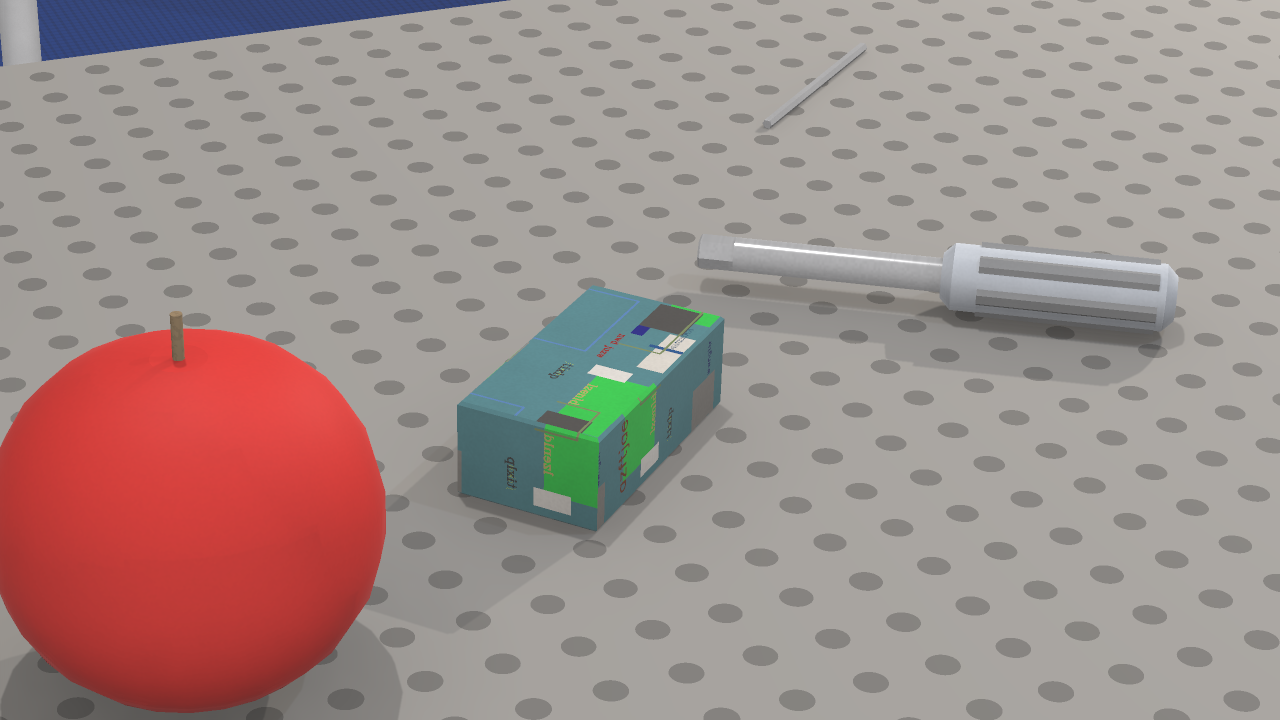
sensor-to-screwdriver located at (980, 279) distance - 73cm.
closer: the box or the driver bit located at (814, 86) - The box.
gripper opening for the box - 4cm.
